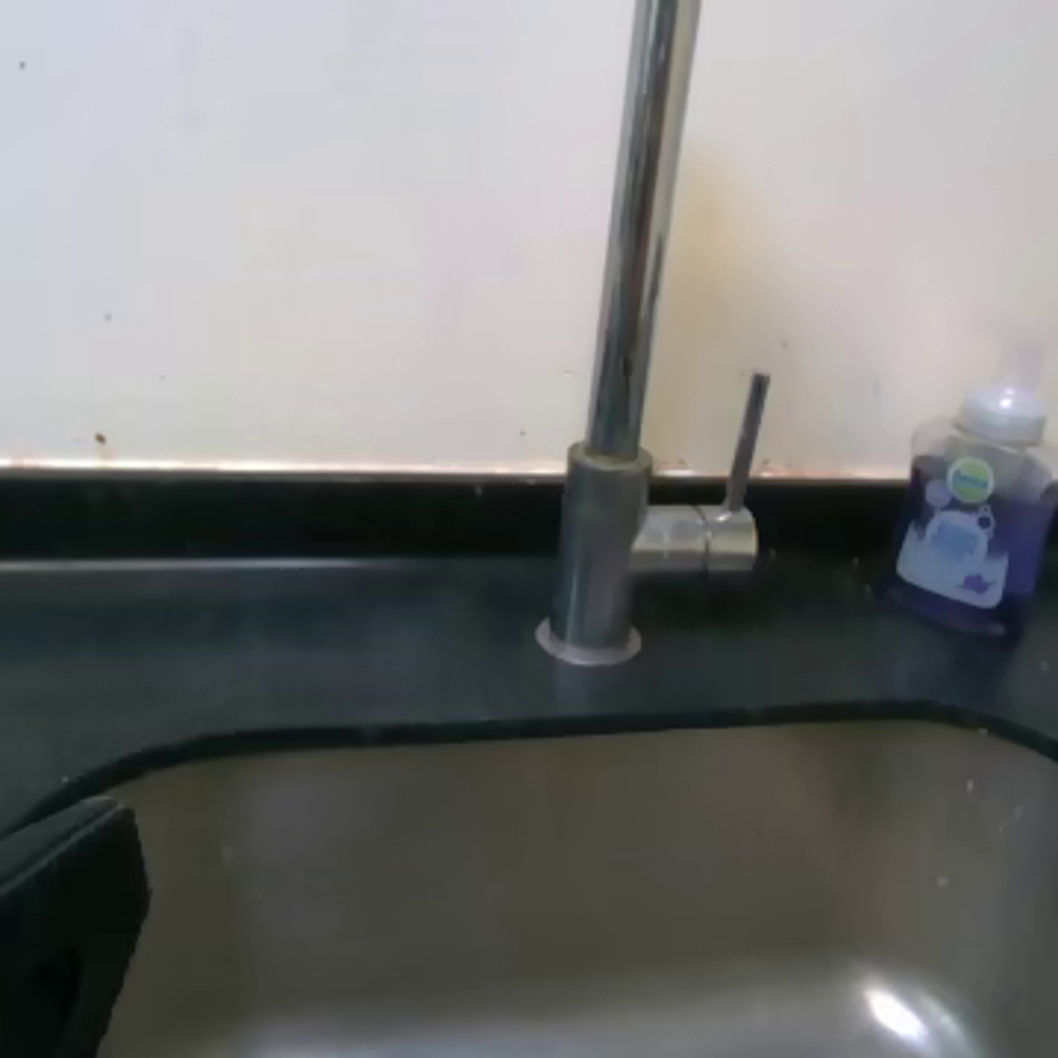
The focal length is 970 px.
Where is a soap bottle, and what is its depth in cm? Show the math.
Position in the image: (994, 474)
Edge pixels: (913, 458), (1057, 507)
Span in pixels = sqrt((1057 - 913)^2 + (507 - 458)^2) = 152 px
Real span: about 7.4 cm
Depth = focal length * real span / span in pixels = 970 * 7.4 / 152 = 47.2 cm
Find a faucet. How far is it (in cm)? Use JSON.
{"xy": [627, 539], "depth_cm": 41.8}
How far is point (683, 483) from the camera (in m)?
0.518
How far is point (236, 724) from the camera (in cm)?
36.7
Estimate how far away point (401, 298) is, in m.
0.452
